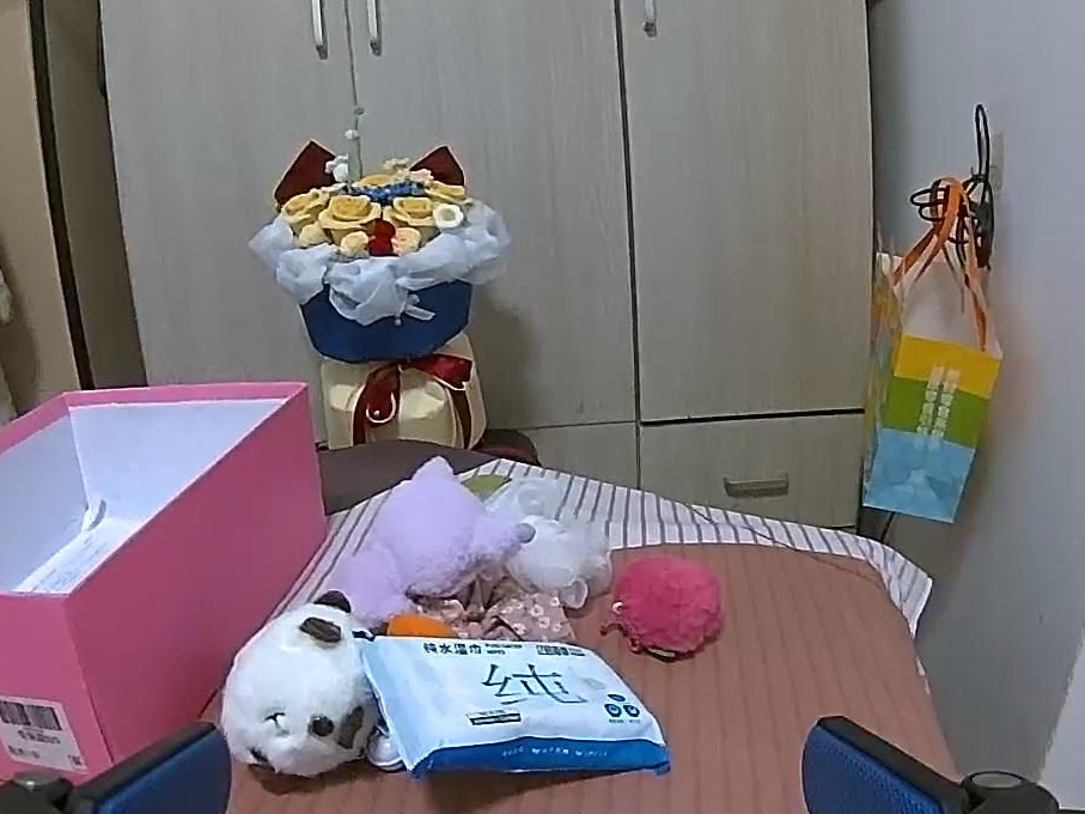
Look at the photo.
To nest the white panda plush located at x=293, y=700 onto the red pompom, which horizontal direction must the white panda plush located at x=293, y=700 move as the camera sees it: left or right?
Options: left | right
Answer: right
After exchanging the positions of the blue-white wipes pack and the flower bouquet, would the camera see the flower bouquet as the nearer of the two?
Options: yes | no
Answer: yes
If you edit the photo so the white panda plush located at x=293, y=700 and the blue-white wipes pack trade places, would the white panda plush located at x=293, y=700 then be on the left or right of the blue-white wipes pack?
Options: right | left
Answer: right
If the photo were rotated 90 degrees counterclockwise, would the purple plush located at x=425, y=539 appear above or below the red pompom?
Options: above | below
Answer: below
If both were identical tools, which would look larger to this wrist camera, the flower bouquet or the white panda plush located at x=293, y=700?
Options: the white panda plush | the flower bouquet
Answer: the white panda plush
